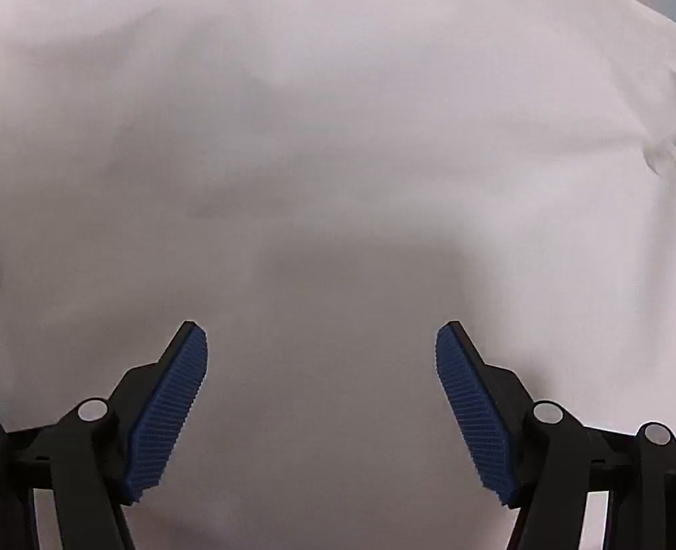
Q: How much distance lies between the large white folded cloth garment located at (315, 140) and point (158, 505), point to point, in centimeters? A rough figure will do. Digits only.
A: 21
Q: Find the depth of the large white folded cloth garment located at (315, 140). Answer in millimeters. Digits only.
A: 201
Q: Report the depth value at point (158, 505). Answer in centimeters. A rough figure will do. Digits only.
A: 17
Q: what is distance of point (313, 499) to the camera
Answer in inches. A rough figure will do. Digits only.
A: 7
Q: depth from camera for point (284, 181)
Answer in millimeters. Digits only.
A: 201
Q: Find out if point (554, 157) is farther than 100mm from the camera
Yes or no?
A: Yes
